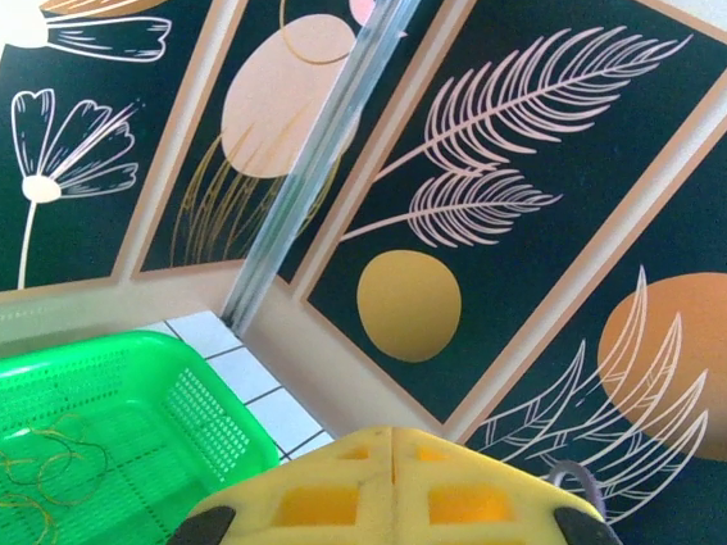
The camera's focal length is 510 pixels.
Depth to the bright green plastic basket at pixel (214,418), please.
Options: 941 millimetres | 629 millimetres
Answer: 629 millimetres
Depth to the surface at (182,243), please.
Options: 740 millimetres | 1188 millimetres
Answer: 740 millimetres
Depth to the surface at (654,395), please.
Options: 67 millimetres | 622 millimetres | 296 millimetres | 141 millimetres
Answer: 622 millimetres
